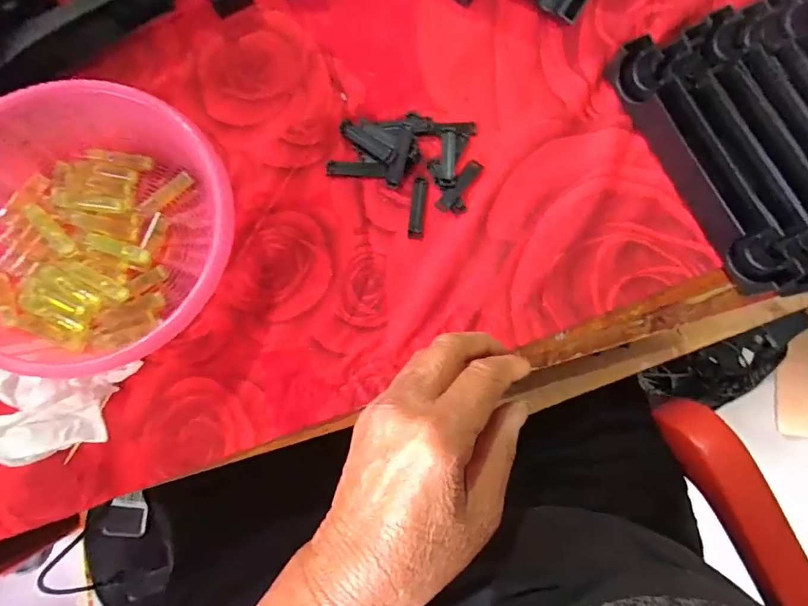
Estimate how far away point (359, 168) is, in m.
0.33
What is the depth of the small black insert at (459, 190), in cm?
32.8
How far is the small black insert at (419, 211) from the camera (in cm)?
32.7
